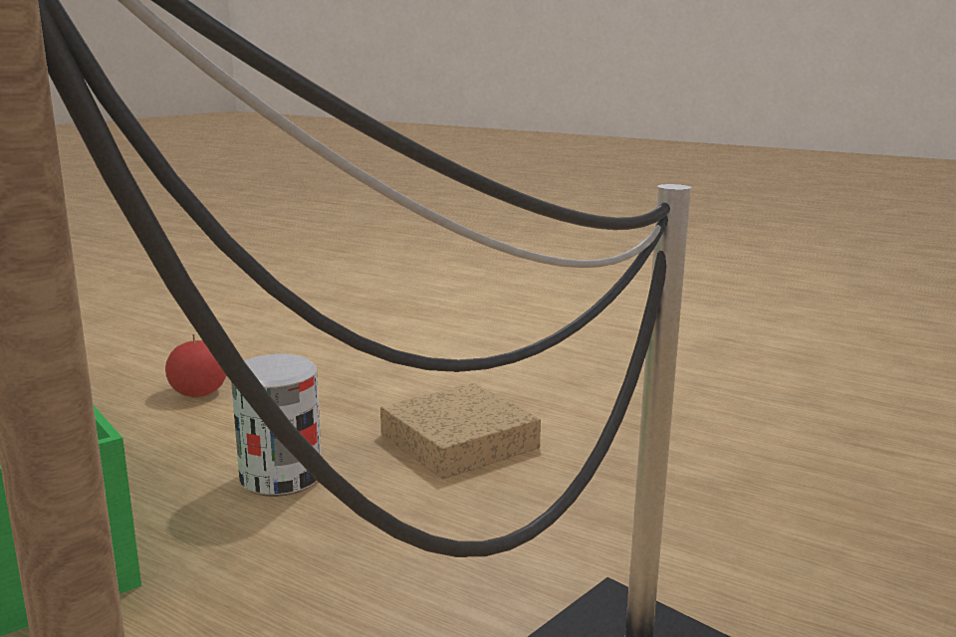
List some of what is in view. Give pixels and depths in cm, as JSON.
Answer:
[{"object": "can", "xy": [258, 443], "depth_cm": 74.3}]

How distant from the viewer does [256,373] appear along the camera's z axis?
29.27 inches

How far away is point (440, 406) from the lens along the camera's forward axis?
874 mm

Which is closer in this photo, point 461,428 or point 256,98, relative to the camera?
point 256,98

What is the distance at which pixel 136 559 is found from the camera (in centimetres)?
62.8

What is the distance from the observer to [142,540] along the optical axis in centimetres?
69.2

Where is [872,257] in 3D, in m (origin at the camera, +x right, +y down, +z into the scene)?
(0.757, -0.117, 1.653)

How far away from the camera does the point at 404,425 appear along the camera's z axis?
0.837 metres

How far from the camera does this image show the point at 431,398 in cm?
89.4

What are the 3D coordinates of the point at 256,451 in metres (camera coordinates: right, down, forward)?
(-0.192, 0.115, 0.746)

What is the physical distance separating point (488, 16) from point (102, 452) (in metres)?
3.692

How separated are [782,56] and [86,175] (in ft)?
8.308

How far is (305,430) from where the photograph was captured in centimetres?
75.4

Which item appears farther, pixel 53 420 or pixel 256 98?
pixel 256 98

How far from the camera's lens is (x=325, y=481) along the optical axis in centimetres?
31.7

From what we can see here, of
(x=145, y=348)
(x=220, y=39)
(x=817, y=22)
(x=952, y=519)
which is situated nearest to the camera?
(x=220, y=39)

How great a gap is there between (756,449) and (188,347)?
612 mm

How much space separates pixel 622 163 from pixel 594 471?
8.453 ft
